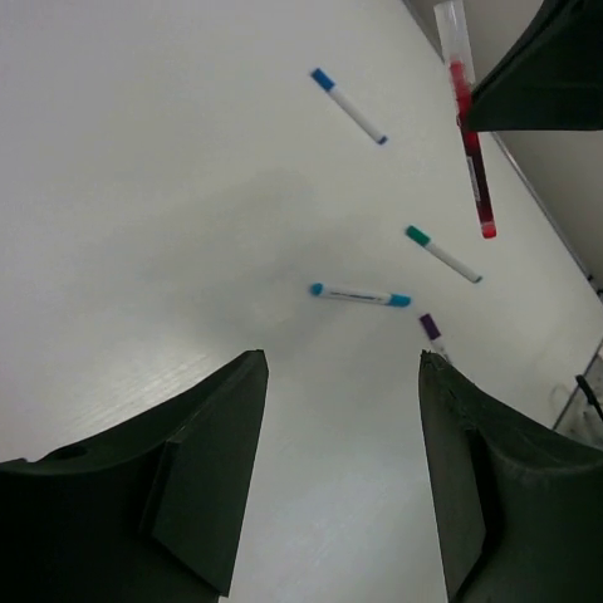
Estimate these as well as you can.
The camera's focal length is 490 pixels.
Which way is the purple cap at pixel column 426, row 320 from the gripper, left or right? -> Right, as far as I can tell.
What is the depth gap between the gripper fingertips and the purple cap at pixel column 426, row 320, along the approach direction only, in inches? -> The purple cap at pixel column 426, row 320: 10.4in.
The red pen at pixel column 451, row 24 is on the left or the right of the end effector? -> Right, no doubt.
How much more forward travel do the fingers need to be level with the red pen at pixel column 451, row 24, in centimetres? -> About 18.9cm.
